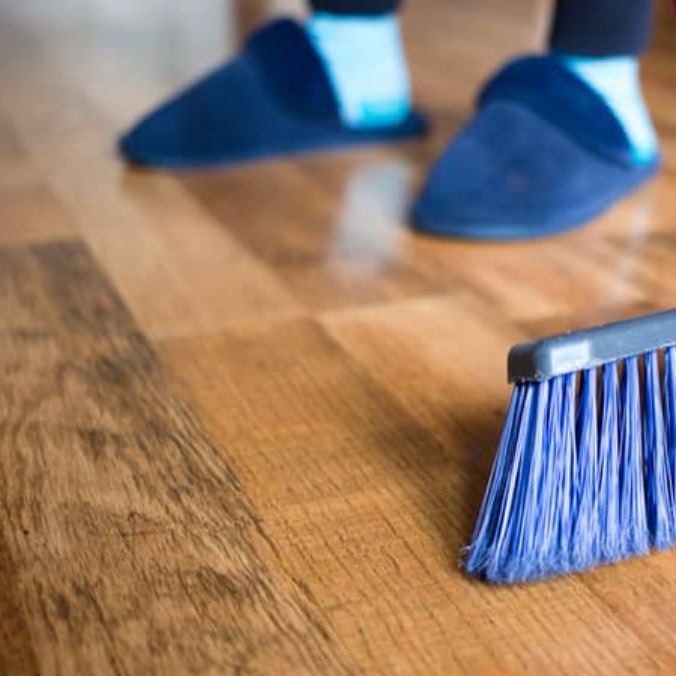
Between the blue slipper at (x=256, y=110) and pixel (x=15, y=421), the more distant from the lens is the blue slipper at (x=256, y=110).
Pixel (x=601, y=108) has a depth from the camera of 150 centimeters.
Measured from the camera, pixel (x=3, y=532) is 100 centimeters away.
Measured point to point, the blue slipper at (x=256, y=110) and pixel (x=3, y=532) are 68 centimeters apart.
